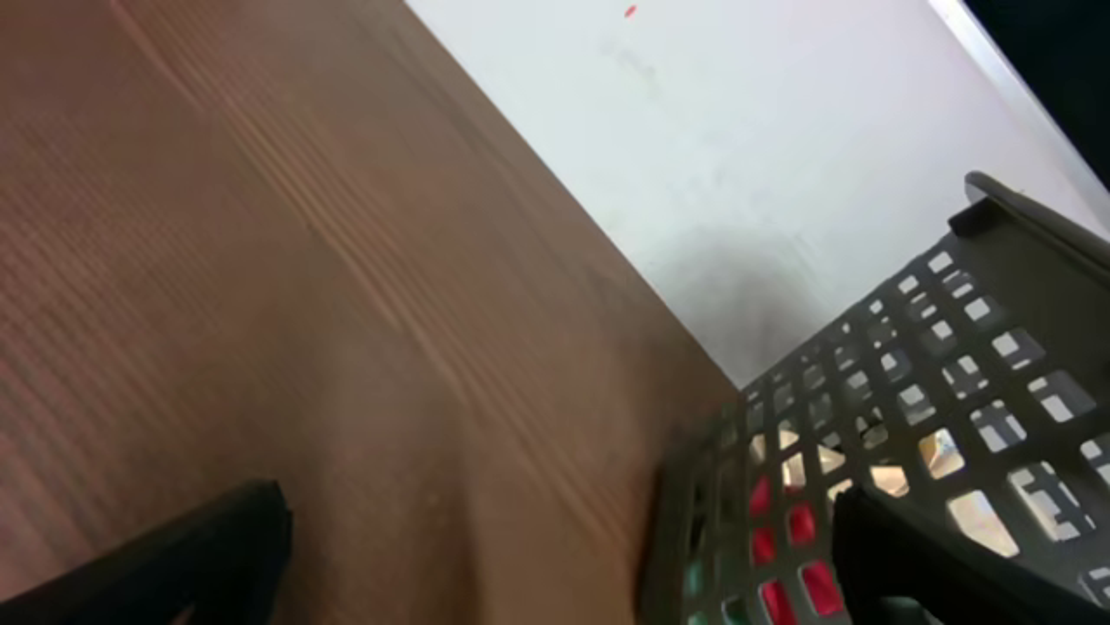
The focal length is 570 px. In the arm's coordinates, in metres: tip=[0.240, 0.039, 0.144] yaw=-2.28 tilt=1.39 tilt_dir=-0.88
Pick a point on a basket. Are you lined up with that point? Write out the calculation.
Basket: pixel (939, 400)
Going straight down, the gripper lands: below the image
Error right in the image ≈ 0.196 m
Error up in the image ≈ 0.116 m
Image right, in the arm's axes = (cos(yaw), sin(yaw)) = (cos(-2.28), sin(-2.28)) = (-0.651, -0.759)
Image up, in the arm's axes = (-sin(yaw), cos(yaw)) = (0.759, -0.651)
Move = error right × image right + error up × image up = 0.196 × (-0.651, -0.759) + 0.116 × (0.759, -0.651) = (-0.040, -0.224) m
Goal = tip + move = (0.240, 0.039) + (-0.040, -0.224) = (0.200, -0.185) m
Distance to move = √((-0.040)² + (-0.224)²) = 0.228 m
Lined up (within 0.02 m)? 0.228 ≥ 0.02, so no
